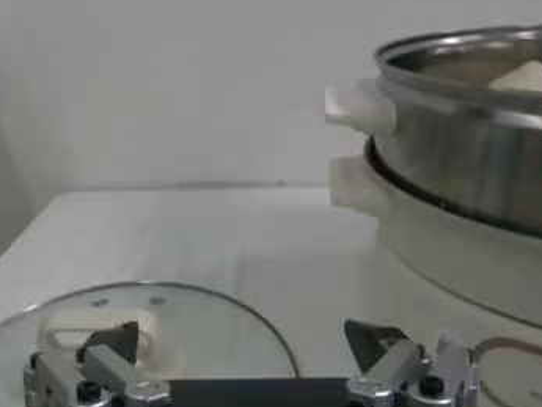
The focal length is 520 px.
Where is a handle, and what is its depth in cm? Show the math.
Location: (360, 109)
Edge pixels: (325, 106), (395, 106)
Size in pixels = 395 - 325 = 70 px
True size ~ 4.6 cm
Distance from the camera = focal length * true size / size in pixels = 520 * 4.6 / 70 = 34.2 cm
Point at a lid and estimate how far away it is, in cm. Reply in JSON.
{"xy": [206, 340], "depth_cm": 43.0}
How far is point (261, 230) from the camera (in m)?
0.612
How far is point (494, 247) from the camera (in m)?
0.287
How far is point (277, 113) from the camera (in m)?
0.689
